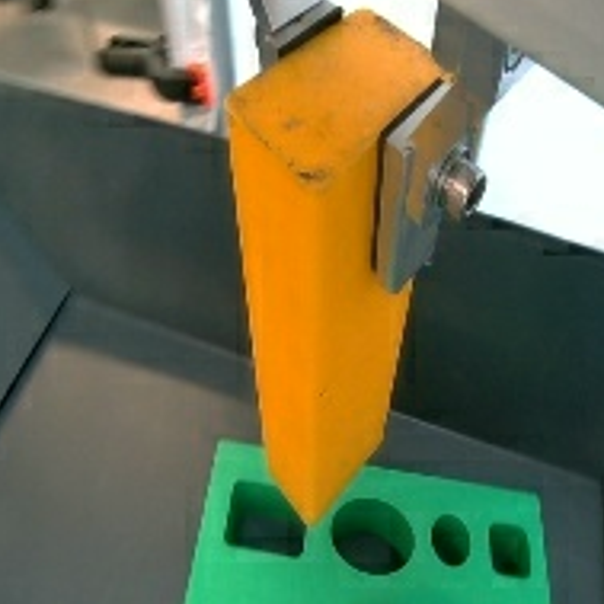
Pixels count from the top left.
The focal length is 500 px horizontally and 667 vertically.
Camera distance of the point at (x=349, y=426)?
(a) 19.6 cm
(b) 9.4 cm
a
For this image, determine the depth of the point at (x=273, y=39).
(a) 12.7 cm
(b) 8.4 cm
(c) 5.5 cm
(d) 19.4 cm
a
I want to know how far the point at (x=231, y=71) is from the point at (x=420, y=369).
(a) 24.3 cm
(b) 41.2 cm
a
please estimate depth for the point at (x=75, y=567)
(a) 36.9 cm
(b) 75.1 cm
a
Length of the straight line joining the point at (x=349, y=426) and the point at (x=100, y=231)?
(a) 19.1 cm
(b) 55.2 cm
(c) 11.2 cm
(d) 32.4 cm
d
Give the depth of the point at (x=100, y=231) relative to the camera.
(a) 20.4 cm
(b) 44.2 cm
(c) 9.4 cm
b
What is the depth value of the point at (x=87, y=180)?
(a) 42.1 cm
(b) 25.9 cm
a
